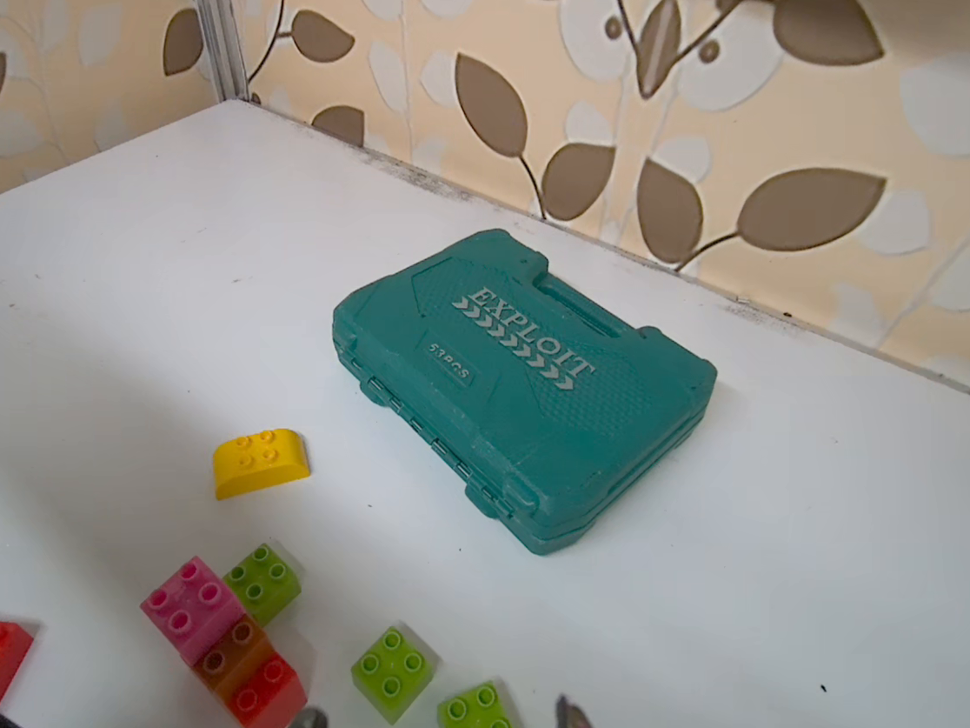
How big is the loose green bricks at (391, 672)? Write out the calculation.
Actual size ≈ 3.4 cm
Edges: (369, 650), (416, 697)
Size in the image = √((416 − 369)² + (697 − 650)²) = 66 px
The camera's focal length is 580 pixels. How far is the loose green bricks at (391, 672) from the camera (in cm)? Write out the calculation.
Distance = focal length × actual size ÷ size in the image = 580 × 3.4 ÷ 66 = 29.9 cm
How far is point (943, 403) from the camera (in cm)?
48.7
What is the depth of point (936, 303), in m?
0.504
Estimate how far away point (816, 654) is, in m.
0.345
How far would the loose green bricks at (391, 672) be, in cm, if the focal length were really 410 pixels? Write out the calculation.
Distance = focal length × actual size ÷ size in the image = 410 × 3.4 ÷ 66 = 21.1 cm
